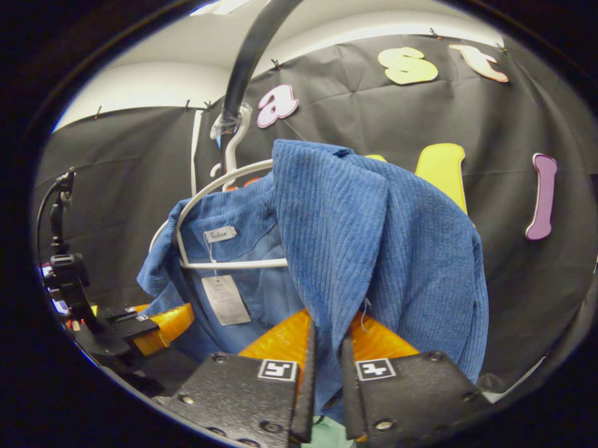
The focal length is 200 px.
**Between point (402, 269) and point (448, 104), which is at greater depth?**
Point (448, 104) lies farther out.

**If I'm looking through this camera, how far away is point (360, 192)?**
I'd estimate 4.0 inches.

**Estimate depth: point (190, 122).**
Point (190, 122) sits about 38.2 inches away.

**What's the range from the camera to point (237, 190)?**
About 9.0 inches from the camera.

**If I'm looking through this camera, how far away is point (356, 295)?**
Estimated at 3.5 inches.

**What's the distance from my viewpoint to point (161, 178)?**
About 33.1 inches.

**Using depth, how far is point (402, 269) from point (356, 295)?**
Straight line: 1.3 inches.

